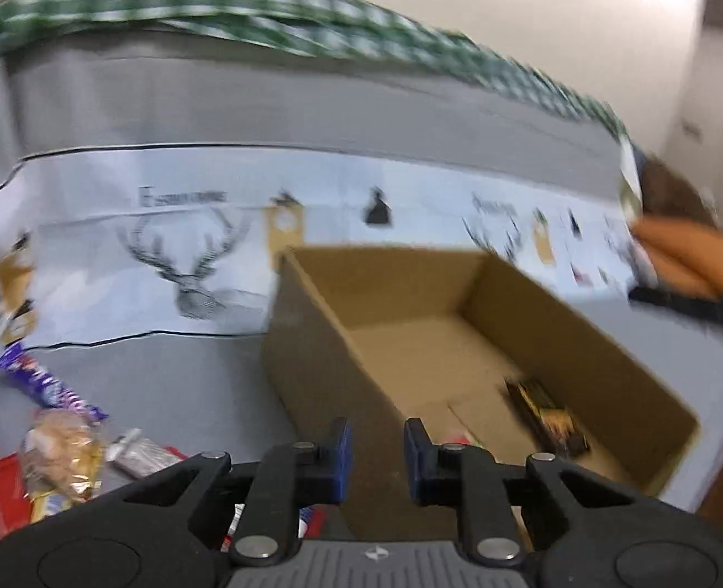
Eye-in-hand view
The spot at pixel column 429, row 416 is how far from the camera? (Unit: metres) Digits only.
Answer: 0.382
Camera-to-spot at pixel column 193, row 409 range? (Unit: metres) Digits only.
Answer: 0.346
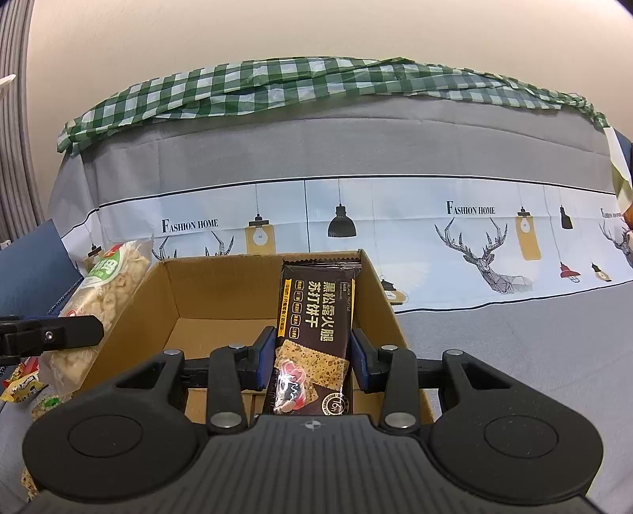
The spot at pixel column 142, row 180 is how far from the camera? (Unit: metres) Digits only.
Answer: 0.565
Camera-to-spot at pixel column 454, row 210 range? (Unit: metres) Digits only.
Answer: 0.597
